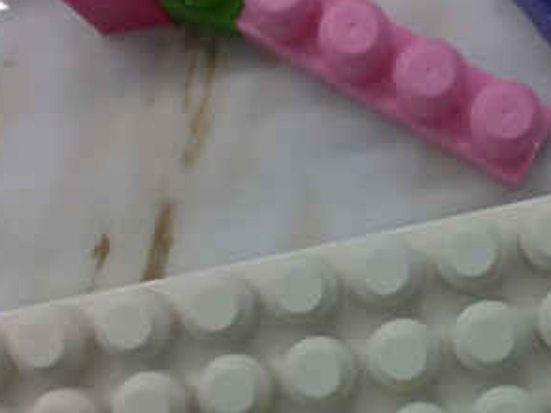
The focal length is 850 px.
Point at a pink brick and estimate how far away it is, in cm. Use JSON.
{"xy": [399, 70], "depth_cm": 31.1}
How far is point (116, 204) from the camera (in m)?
0.35
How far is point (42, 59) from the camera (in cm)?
35.6
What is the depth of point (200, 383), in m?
0.31
